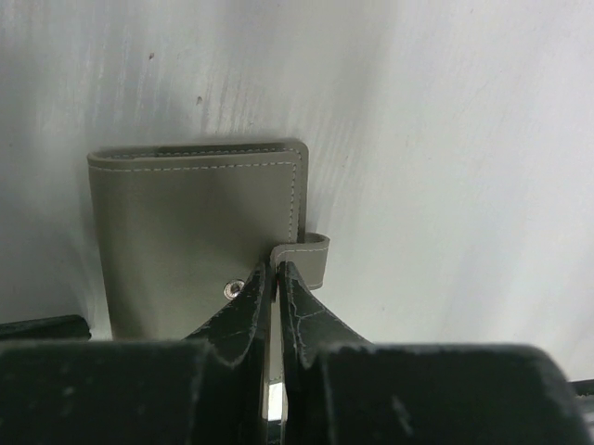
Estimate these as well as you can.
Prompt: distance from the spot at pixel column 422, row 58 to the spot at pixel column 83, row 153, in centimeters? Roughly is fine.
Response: 14 centimetres

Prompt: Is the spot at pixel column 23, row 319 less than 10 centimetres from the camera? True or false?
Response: false

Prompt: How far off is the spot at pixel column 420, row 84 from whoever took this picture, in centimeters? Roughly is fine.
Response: 17 centimetres

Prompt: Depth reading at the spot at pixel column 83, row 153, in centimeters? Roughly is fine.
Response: 13 centimetres

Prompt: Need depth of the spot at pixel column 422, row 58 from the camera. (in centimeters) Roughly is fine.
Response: 17 centimetres

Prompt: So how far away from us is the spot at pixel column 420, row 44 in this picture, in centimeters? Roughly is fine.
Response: 16 centimetres

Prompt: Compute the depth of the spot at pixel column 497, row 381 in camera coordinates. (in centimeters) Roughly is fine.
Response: 3 centimetres

